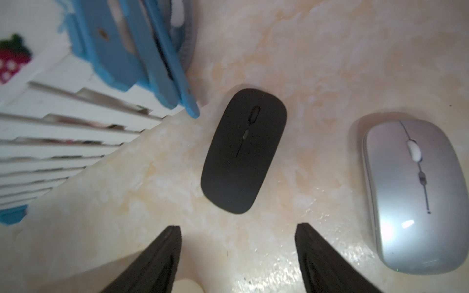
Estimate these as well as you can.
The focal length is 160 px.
**To nest the black mouse at column 250, row 129 onto the silver mouse at column 416, row 183, which horizontal direction must the black mouse at column 250, row 129 move as the camera sees it: left or right? Format: JSON**
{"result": "right"}

**Suppose the silver mouse at column 416, row 183 was the goal and the gripper had been traveling to the right as the camera sees it. Has it overshot or stopped short? Format: JSON**
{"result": "stopped short"}

**If you crop this photo a little at a time from the bottom edge, which of the black mouse at column 250, row 129 or the silver mouse at column 416, row 183 gets cut off first? Format: JSON**
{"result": "the silver mouse"}

